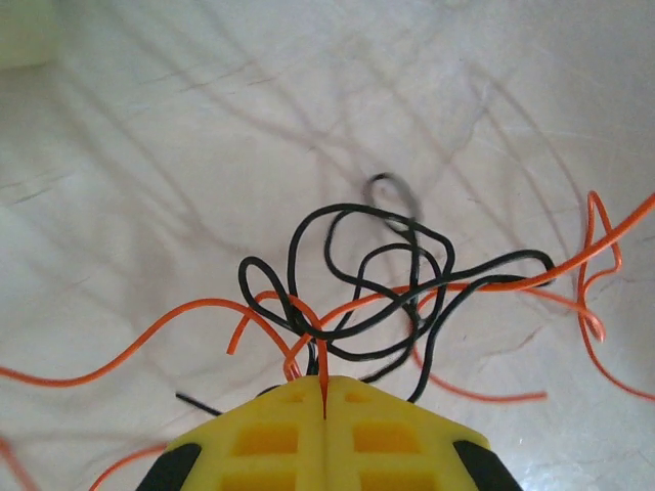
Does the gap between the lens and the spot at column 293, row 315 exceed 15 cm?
Nope.

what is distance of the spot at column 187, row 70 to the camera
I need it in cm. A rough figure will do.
Roughly 11 cm.

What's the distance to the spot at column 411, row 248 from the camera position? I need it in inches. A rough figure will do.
5 in.

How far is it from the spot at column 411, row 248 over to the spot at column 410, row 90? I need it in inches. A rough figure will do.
Best guess: 2 in.

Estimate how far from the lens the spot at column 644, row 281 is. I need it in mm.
I'd estimate 165 mm.

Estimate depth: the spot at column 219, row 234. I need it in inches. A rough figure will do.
5 in from the camera.

